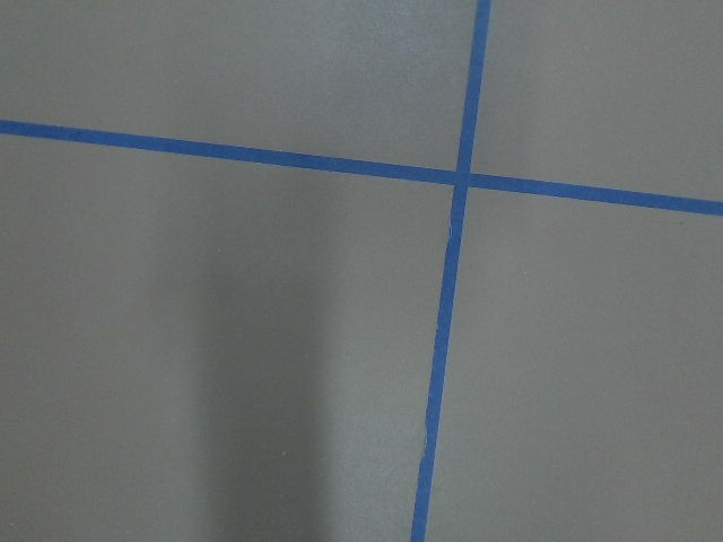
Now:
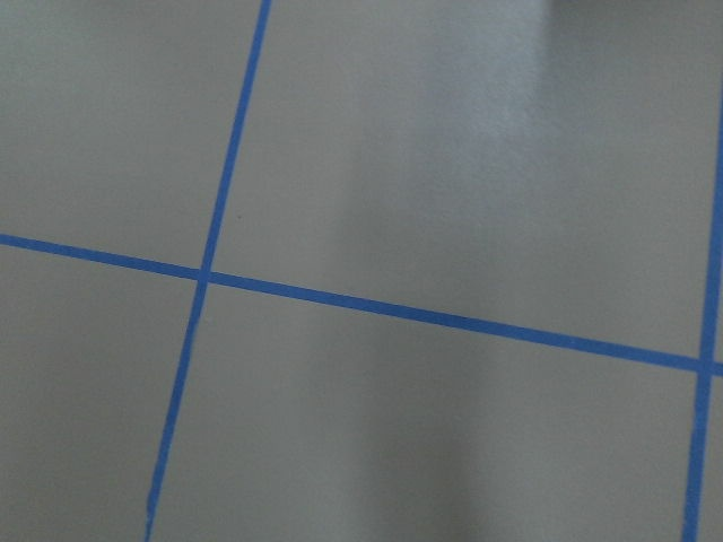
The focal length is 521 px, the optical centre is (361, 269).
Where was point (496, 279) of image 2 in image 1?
[165, 61]
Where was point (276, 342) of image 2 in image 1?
out of view
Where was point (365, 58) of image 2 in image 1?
out of view
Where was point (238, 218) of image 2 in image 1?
out of view
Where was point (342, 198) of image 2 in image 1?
out of view
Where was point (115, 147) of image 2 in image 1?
out of view
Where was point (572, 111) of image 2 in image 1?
out of view
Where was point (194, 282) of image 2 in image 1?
out of view
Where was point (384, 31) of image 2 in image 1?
out of view
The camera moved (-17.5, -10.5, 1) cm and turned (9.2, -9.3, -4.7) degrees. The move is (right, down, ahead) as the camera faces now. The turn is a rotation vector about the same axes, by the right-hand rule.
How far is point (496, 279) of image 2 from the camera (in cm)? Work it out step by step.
Match in image 1: (165, 61)
Lens distortion: small
Corrected for the turn = (165, 61) rotated by (-9.2, 9.3, 4.7) degrees = (276, 149)
Parallax in x = 276 - 496 = -220 px
Pixels from centre = 276 - 361 = -85 px
Depth = (focal length · move right - pixels from centre · move ahead) / parallax = (521 · (-17.5) - (-85) · 1) / (-220) = (-9117.5 - (-85)) / (-220) = -9032.5 / (-220) = 41.1 cm
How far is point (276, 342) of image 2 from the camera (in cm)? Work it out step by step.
Match in image 1: out of view, so can't triangulate
Estimated depth ≈ 43.1 cm
